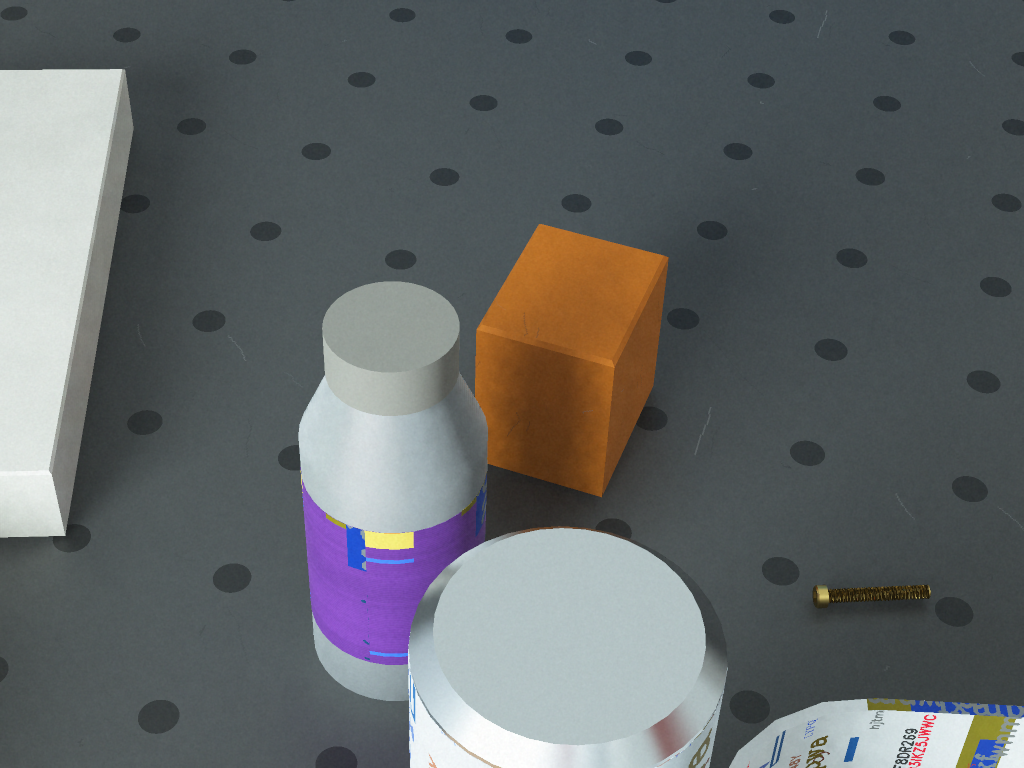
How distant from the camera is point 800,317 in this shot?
0.548 m

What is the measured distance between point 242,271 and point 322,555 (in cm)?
17.1

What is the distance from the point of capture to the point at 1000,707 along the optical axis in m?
0.389

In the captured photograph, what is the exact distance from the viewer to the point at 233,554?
0.469m

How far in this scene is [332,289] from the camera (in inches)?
21.67

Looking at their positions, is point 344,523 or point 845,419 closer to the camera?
point 344,523

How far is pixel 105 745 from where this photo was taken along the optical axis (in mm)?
424

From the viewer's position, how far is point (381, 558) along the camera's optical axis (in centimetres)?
39.8

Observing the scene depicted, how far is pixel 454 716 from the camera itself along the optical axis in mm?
274

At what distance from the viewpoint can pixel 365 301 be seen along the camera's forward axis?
0.383m

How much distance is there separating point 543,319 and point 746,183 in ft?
0.529

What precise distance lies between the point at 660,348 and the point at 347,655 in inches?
6.23

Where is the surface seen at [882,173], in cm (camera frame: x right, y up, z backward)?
(13.0, 7.4, -60.5)

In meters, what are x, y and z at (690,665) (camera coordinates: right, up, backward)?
(0.029, -0.046, -0.280)

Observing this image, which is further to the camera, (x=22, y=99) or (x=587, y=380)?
(x=22, y=99)

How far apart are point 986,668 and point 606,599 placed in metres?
0.196

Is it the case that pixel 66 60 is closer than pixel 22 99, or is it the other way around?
pixel 22 99
